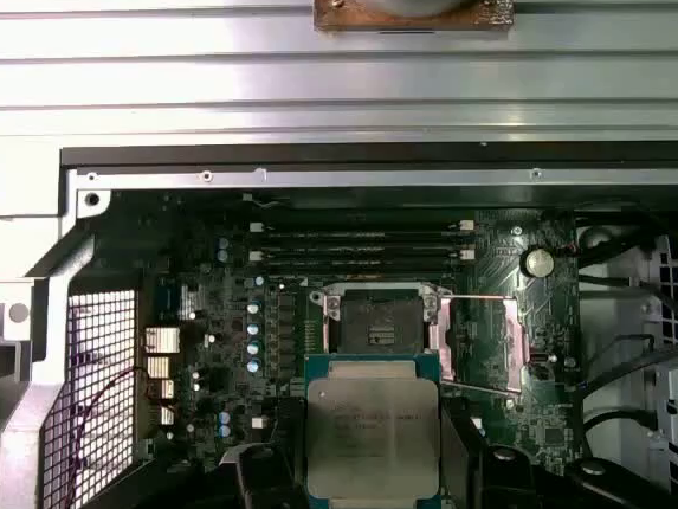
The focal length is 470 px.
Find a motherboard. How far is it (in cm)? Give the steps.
Pixel: (266, 288)
Edge pixels: (147, 335), (579, 339)
Size in pixels = √((579 − 147)² + (339 − 335)²) = 432 px
Actual size ≈ 30.1 cm
Distance from the camera = focal length × actual size ÷ size in pixels = 470 × 30.1 ÷ 432 = 32.7 cm
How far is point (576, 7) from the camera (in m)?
0.368
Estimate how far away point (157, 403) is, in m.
0.323
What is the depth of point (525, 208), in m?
0.343
